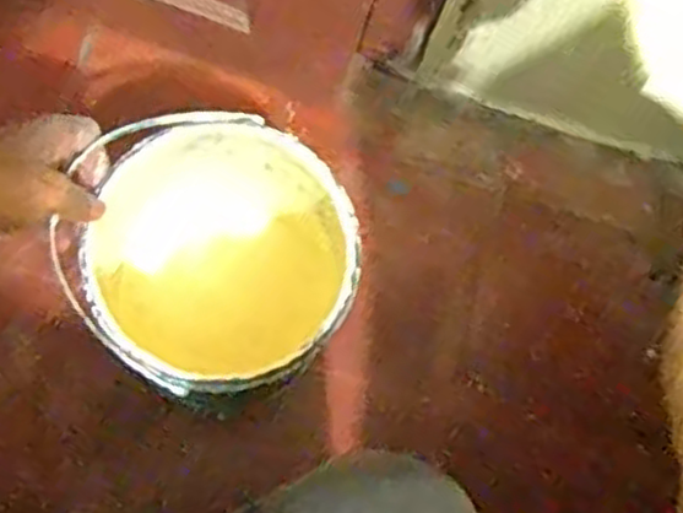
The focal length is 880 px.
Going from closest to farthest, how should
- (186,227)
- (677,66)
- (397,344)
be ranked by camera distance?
(677,66) < (186,227) < (397,344)

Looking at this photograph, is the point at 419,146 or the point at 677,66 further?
the point at 419,146

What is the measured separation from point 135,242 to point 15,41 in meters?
0.227

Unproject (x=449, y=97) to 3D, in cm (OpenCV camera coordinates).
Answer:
(9.3, -14.0, 79.4)

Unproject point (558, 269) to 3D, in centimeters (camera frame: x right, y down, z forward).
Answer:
(18.1, 1.0, 78.4)

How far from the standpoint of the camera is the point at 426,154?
79.4 cm

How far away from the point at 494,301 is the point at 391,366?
10.4 centimetres

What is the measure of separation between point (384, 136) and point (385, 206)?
0.202ft

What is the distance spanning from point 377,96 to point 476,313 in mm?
207

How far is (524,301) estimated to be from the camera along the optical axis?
0.783 m

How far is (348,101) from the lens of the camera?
30.59 inches

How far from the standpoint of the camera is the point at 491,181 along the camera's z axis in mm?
797

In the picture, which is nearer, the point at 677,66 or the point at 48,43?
the point at 677,66

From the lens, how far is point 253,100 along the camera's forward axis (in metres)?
0.781

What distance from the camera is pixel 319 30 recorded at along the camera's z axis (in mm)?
762

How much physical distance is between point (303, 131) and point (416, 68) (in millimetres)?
112

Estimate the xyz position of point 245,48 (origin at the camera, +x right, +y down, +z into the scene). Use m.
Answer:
(-0.085, -0.185, 0.774)

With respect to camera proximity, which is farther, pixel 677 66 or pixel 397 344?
pixel 397 344

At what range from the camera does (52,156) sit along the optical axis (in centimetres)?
51.4

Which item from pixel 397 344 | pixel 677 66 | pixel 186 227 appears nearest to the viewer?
pixel 677 66

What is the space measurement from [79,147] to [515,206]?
0.405 meters

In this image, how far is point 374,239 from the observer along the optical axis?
783 mm

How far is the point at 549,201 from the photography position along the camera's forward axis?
793 mm
